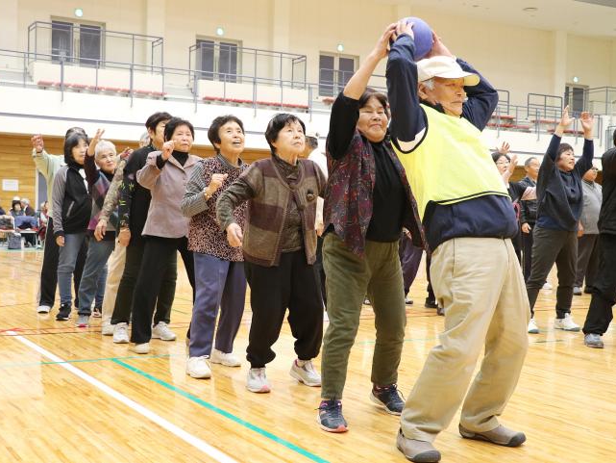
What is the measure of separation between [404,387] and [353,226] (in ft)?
4.19

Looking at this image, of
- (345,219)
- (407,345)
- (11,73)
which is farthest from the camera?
(11,73)

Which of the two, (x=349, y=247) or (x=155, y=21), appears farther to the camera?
(x=155, y=21)

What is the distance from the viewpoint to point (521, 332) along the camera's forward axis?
2.95m

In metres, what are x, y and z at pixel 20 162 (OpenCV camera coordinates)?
(-7.78, -1.87, 20.42)

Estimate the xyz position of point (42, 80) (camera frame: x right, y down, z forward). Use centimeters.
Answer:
(-660, -376, 1876)

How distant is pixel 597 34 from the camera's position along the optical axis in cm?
2858

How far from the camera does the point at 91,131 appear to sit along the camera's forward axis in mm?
18784

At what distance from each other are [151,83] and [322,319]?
17.3 meters

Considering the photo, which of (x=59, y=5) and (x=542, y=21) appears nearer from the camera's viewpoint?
(x=59, y=5)

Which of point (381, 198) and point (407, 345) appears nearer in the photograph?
point (381, 198)

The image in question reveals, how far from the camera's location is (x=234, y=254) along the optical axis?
4677mm

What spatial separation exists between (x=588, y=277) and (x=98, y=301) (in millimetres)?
6183

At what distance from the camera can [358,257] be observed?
134 inches

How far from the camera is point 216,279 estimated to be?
4585 millimetres

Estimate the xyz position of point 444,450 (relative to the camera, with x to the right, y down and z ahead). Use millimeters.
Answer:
(559, 894, 3059)

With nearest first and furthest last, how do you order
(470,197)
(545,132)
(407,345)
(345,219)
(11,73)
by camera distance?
(470,197)
(345,219)
(407,345)
(11,73)
(545,132)

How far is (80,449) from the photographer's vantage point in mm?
3042

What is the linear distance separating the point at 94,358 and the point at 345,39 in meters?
21.8

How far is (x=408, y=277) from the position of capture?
310 inches

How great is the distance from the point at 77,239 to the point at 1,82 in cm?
1345

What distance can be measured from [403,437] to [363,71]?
1.47 m

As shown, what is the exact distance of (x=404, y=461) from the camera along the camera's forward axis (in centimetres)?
290
